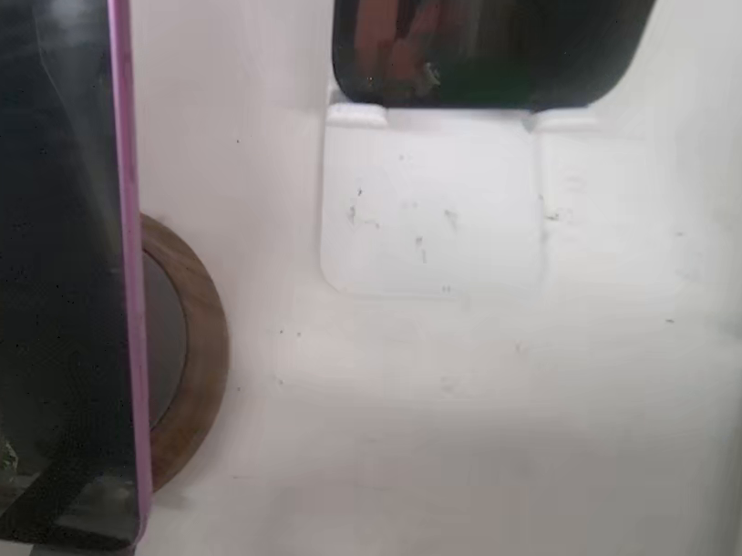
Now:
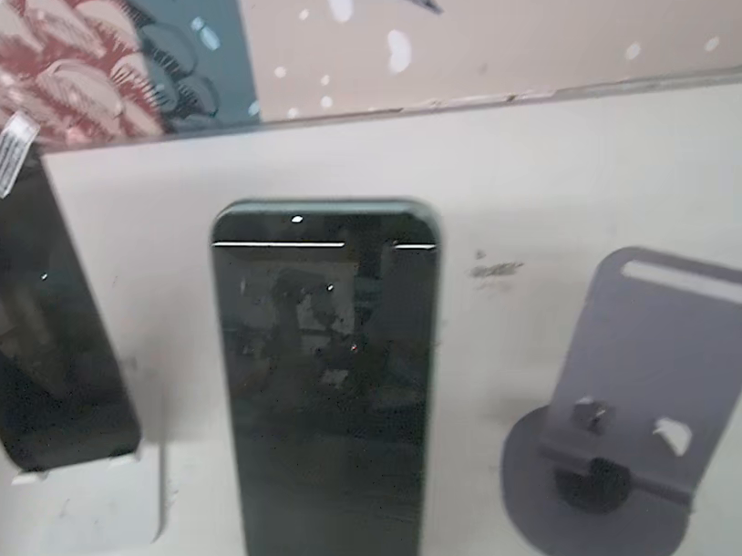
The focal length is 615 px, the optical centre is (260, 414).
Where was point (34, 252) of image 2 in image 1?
out of view
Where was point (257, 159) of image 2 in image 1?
out of view
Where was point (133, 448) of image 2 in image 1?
[587, 101]
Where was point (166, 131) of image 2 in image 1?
out of view
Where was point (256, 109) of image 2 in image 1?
out of view
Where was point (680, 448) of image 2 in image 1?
out of view
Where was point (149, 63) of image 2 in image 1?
out of view
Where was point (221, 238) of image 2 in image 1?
out of view
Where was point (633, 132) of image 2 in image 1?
out of view
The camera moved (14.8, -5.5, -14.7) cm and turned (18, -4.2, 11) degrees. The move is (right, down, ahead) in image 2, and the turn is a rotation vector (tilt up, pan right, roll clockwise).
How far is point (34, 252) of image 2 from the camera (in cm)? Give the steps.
Match in image 1: out of view, so can't triangulate
Depth by eye ≈ 25.9 cm
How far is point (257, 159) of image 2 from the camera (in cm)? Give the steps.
Match in image 1: out of view, so can't triangulate
Depth by eye ≈ 46.8 cm
